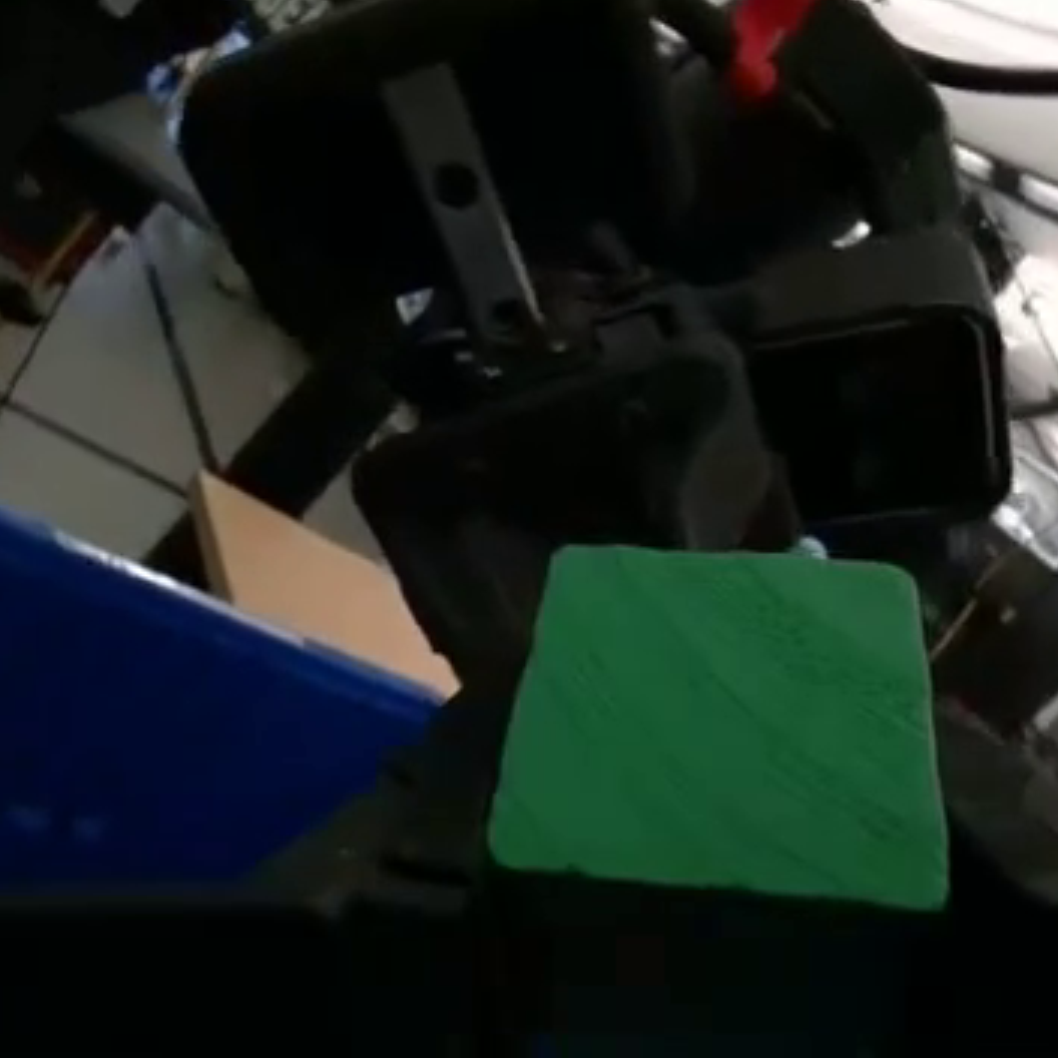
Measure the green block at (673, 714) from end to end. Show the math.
Real size ≈ 3.2 cm
Opposite edges: (517, 699), (933, 741)
Size in the image = sqrt((933 - 517)^2 + (741 - 699)^2) = 418 px
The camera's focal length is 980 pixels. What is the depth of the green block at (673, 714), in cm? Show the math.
Distance = focal length * real size / size in the image = 980 * 3.2 / 418 = 7.5 cm
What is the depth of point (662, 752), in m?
0.07
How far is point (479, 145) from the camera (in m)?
0.15
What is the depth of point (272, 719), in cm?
50.1
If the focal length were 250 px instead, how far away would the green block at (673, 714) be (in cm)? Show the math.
Distance = focal length * real size / size in the image = 250 * 3.2 / 418 = 1.9 cm
